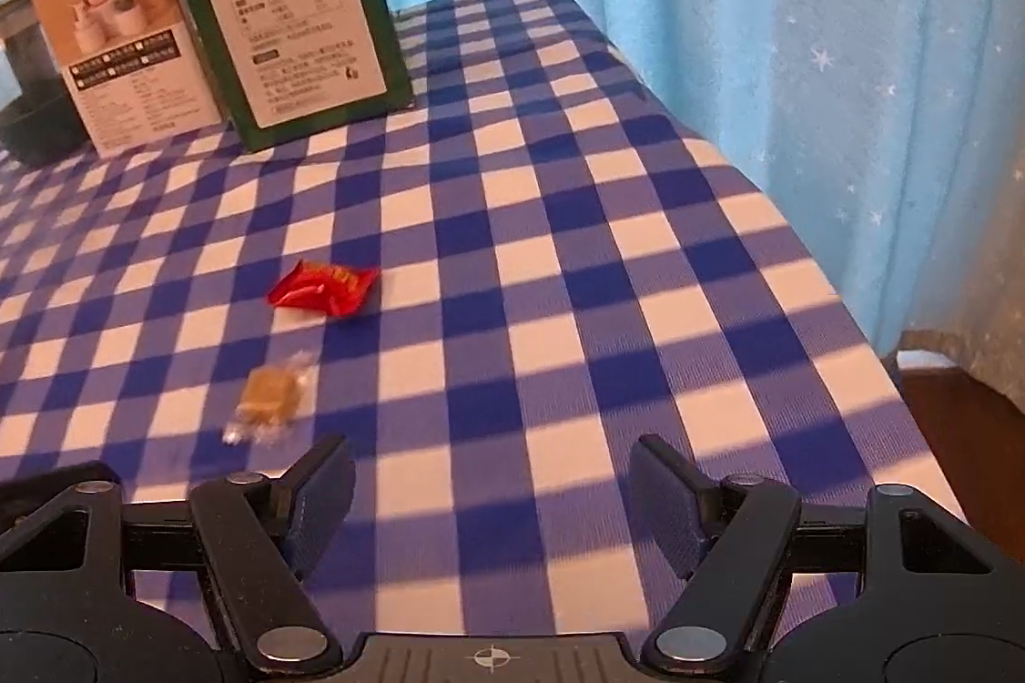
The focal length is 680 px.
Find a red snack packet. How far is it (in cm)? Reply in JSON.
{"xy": [328, 289], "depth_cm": 30.6}
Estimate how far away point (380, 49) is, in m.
0.426
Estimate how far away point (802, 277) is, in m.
0.271
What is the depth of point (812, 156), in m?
0.748
